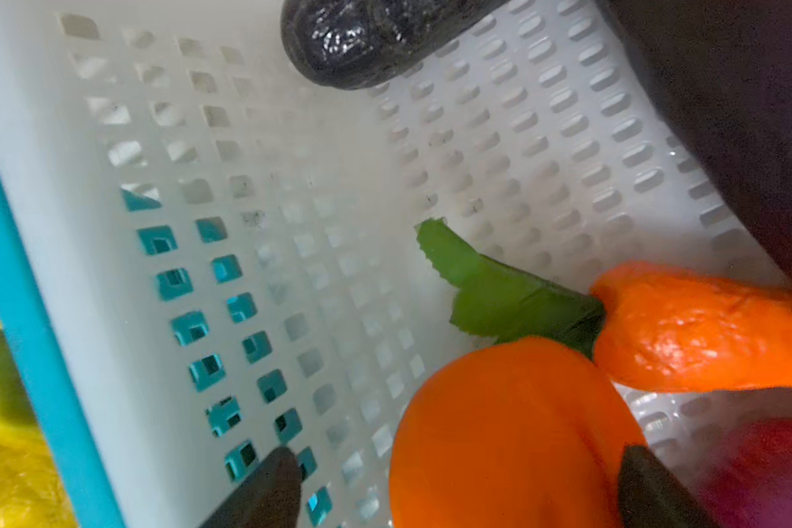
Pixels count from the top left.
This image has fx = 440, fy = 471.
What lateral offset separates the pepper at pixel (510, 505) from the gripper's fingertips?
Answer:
Right: 1.1 cm.
